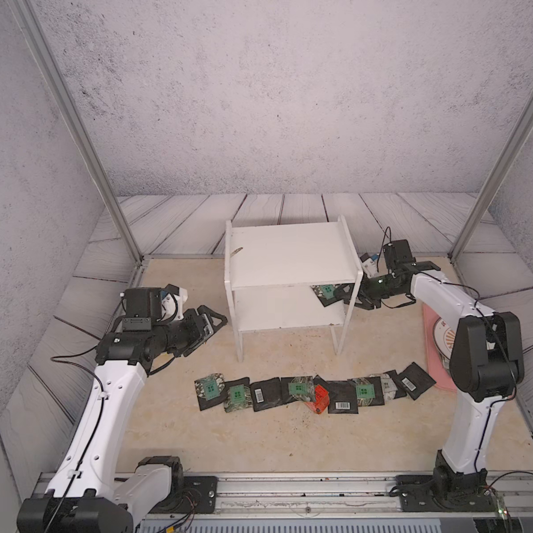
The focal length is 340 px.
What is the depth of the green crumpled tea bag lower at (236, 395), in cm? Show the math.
Real size ≈ 8.5 cm
Opposite edges: (234, 379), (239, 411)
Size in the image = √((239 - 234)² + (411 - 379)²) = 32 px
Depth = focal length × real size / size in the image = 340 × 8.5 / 32 = 90.3 cm
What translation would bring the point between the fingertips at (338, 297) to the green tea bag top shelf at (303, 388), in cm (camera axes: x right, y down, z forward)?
-10.1, 24.3, -3.0
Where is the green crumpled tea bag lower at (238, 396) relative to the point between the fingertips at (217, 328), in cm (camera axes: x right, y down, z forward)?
3.2, 20.1, 12.4
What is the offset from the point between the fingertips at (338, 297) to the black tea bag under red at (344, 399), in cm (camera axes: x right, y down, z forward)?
0.4, 26.4, -5.3
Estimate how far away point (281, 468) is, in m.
0.787
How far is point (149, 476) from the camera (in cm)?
59.1
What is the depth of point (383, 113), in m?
0.899
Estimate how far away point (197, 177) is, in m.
1.040
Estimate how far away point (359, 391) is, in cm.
89.2
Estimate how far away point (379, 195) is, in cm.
109.0
